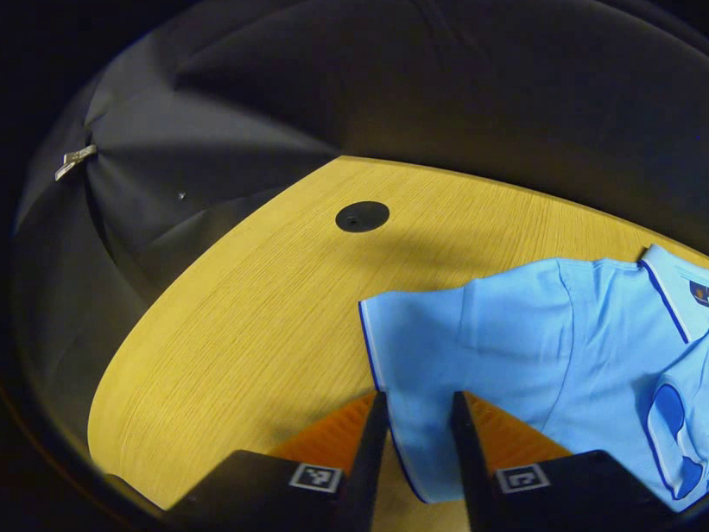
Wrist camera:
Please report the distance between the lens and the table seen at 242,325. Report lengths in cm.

roughly 19.6 cm

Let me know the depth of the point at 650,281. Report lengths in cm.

roughly 13.6 cm

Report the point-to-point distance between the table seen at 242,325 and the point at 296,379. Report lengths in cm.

roughly 6.9 cm

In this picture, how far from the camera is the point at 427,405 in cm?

roughly 13.0 cm

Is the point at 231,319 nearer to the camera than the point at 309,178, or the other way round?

the point at 231,319

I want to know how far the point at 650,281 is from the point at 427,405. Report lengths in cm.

roughly 23.1 cm

